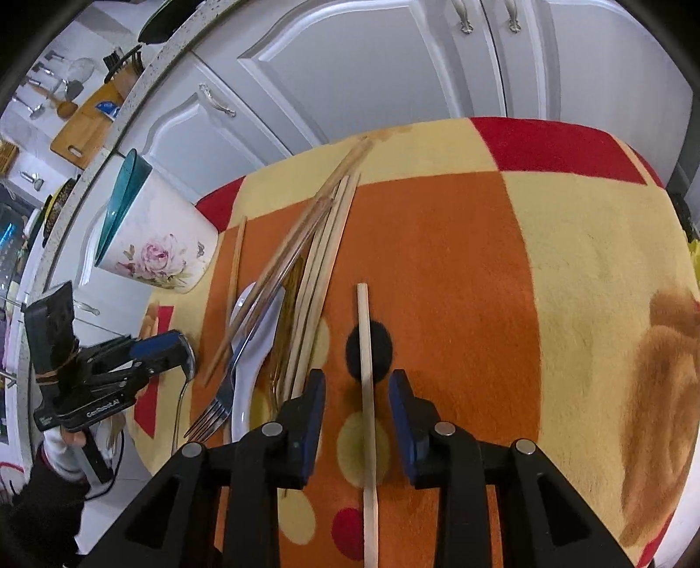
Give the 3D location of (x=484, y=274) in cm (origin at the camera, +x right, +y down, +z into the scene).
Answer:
(6.9, -1.8, 12.8)

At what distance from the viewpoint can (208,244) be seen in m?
0.253

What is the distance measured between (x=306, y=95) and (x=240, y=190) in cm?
25.4

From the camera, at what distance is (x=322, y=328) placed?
16.3cm

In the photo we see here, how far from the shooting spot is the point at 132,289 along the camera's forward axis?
1.909 feet

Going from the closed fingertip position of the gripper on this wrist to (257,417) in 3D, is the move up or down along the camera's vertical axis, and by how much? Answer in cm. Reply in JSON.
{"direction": "down", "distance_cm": 3.6}

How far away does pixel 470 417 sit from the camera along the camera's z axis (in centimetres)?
10.9

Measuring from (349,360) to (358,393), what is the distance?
1.9 centimetres

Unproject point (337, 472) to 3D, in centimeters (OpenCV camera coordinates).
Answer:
(-0.9, 8.9, 12.8)

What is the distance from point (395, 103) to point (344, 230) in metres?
0.356

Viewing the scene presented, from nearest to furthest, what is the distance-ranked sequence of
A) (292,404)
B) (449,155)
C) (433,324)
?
(292,404) → (433,324) → (449,155)

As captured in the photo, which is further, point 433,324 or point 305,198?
point 305,198

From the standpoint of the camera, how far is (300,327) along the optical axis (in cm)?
16.5

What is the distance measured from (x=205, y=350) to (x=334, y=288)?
136 mm

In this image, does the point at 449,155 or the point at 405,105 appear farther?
the point at 405,105

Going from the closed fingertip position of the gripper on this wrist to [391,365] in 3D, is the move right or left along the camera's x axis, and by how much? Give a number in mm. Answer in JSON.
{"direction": "right", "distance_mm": 19}

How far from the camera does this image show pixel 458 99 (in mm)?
319

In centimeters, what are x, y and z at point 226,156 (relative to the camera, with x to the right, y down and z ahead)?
(-30.8, -37.4, 52.6)

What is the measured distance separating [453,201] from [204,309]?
0.765 feet

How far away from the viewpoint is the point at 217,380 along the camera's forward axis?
19.2 cm

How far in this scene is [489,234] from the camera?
0.133 meters

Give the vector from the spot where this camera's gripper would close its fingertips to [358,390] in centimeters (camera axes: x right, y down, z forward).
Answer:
(0.2, 0.7, 1.0)

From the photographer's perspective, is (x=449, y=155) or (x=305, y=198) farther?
(x=305, y=198)

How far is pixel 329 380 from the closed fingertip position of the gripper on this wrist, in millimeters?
24

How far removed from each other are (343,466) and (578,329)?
0.457 feet

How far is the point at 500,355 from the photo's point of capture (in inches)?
4.42

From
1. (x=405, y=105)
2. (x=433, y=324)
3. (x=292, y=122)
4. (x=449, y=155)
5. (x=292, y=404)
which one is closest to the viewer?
(x=292, y=404)
